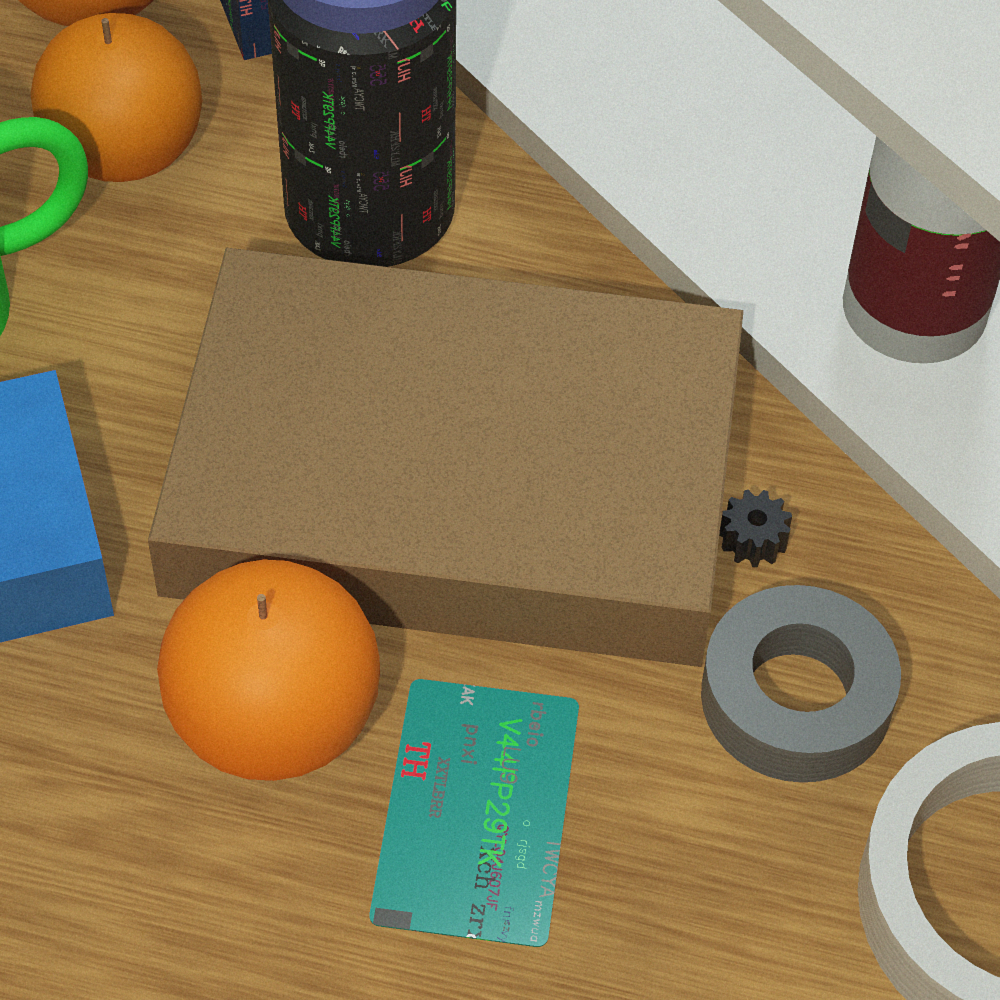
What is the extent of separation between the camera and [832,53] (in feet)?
2.41

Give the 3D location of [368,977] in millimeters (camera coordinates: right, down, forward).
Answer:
(-39, 141, 736)

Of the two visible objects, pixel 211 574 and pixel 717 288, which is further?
pixel 717 288

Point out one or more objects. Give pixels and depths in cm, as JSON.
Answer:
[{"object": "box", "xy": [459, 452], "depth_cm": 80.3}]

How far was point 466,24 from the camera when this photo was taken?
941mm

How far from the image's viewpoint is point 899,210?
799 millimetres

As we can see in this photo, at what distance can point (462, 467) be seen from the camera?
0.80m

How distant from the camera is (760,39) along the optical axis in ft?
3.08

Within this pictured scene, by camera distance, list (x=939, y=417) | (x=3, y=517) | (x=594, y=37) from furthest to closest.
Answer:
(x=594, y=37)
(x=939, y=417)
(x=3, y=517)

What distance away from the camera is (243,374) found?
81.9cm

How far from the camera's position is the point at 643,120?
91.4 cm

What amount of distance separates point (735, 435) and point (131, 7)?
0.929ft

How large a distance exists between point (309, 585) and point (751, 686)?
14.1 centimetres

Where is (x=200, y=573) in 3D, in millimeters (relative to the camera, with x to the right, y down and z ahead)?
(-95, 23, 794)

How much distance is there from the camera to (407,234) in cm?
87.3

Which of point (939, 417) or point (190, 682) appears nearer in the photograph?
point (190, 682)

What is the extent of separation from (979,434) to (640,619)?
0.14 m

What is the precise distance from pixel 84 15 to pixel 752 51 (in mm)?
249
